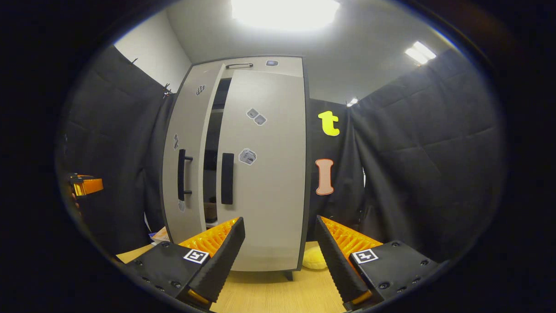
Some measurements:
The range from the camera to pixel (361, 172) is 1123mm.
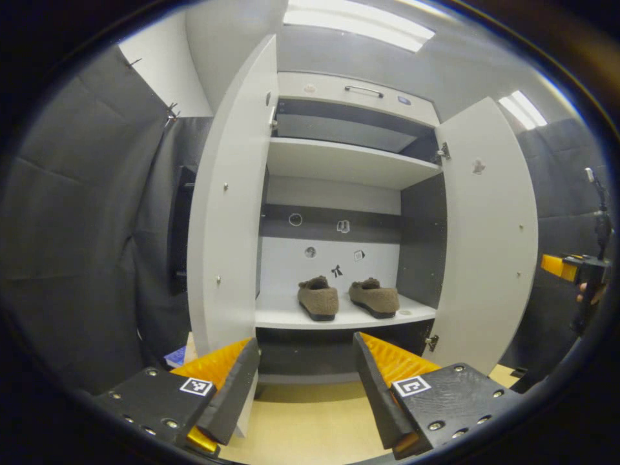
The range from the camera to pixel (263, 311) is 509mm.
